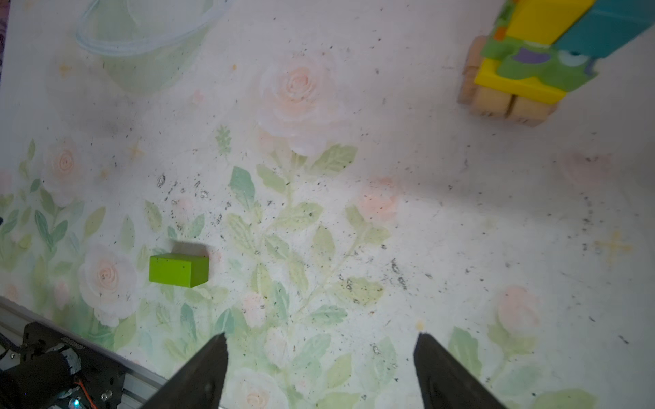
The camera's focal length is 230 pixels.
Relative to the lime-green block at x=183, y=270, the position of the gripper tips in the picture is lower.
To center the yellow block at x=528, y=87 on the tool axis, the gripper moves 16 cm to the right and 9 cm up.
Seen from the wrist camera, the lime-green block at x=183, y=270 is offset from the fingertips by 16 cm to the left.
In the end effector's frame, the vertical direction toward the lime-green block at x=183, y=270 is down.
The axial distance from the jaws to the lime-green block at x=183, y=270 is 15 cm.
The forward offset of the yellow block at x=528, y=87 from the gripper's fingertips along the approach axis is 13 cm.
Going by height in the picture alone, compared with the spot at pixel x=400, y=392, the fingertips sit higher.
